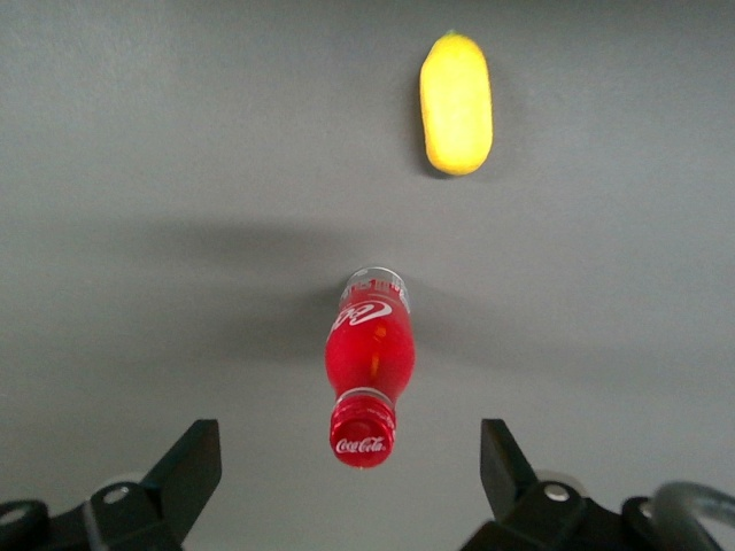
Need the farther of pixel (301, 522) and the bottle at pixel (370, 358) from the camera.
a) pixel (301, 522)
b) the bottle at pixel (370, 358)
a) pixel (301, 522)

Is pixel (188, 350) farther from the camera than pixel (250, 92)?
a) Yes
b) No
a) Yes

I need the actual distance from the bottle at pixel (370, 358) to pixel (301, 522), not the on-screen one.
a) 50 cm
b) 29 cm
c) 87 cm
d) 16 cm
b) 29 cm

Depth to the yellow lemon at pixel (456, 103), please.
a) 27 cm
b) 273 cm
c) 126 cm
d) 58 cm
a) 27 cm

I'm wondering how far the yellow lemon at pixel (456, 103) is from pixel (106, 248).
a) 223 cm
b) 56 cm
c) 28 cm
d) 112 cm
c) 28 cm

If you measured straight from pixel (221, 424) to pixel (188, 350) with a ruler, what would you get?
a) 7 cm
b) 12 cm
a) 7 cm

pixel (106, 248) vs pixel (267, 529), which is further away
a) pixel (106, 248)
b) pixel (267, 529)
b) pixel (267, 529)

is the camera less than 20 cm away from pixel (162, 33)
a) Yes
b) No
b) No

